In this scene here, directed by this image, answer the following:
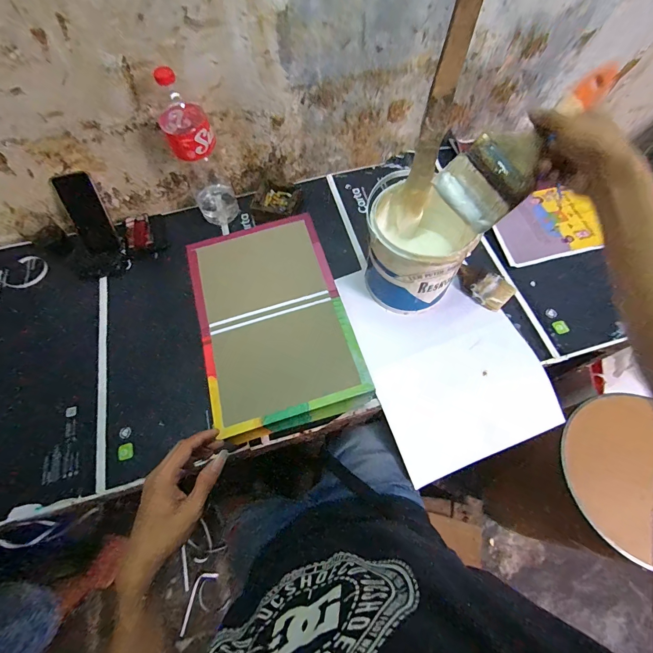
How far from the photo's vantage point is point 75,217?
755mm

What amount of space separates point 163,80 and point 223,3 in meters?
0.16

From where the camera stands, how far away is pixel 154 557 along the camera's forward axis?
0.34m

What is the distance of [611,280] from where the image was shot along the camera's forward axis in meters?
0.33

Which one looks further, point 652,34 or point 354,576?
point 652,34

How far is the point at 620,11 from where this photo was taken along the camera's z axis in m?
0.73

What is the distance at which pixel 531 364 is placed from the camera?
61.5 centimetres

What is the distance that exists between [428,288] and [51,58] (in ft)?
2.39

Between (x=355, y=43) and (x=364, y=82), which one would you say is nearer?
(x=355, y=43)

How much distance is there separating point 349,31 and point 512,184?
46.4 cm

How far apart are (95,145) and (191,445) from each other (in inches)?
25.58

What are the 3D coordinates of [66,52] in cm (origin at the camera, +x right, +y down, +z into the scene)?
(-42.1, -44.4, 54.1)

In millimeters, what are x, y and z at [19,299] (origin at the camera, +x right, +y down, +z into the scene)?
(-684, -60, 744)

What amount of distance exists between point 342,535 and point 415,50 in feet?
3.15

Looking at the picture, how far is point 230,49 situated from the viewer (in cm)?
59.5

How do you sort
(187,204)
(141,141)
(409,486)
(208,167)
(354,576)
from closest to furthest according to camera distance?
1. (354,576)
2. (409,486)
3. (141,141)
4. (208,167)
5. (187,204)

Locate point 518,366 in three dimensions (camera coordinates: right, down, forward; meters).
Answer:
(0.352, 0.074, 0.614)

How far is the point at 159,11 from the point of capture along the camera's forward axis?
52.7 centimetres

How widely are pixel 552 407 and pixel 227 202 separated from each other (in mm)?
796

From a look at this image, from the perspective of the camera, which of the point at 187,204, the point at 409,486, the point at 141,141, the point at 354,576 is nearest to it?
the point at 354,576

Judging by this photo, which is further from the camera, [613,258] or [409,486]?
[409,486]

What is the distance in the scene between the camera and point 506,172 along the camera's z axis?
411 mm

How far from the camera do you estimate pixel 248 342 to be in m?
0.75
